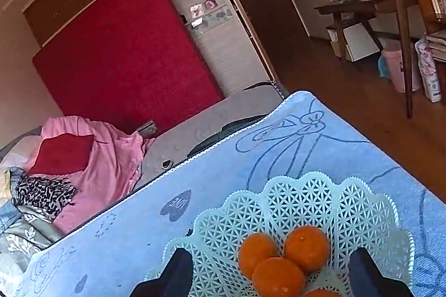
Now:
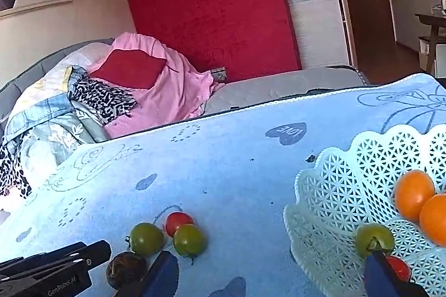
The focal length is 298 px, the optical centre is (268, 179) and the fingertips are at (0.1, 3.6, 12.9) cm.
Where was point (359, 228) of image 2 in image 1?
out of view
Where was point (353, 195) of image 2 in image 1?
[206, 271]
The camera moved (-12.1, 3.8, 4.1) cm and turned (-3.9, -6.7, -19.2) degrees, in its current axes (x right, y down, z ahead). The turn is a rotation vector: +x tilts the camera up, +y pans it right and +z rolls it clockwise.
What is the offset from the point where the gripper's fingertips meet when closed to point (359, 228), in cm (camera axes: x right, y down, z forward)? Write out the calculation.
Match in image 1: out of view, so can't triangulate
Estimated depth: about 22.5 cm
Right of the camera: about 7.2 cm
Down from the camera: about 3.9 cm
Offset = (right, down, depth) - fingertips = (7.2, 3.9, 22.5) - (0.1, 3.6, 12.9) = (7.1, 0.3, 9.6) cm
Between the fingers? no
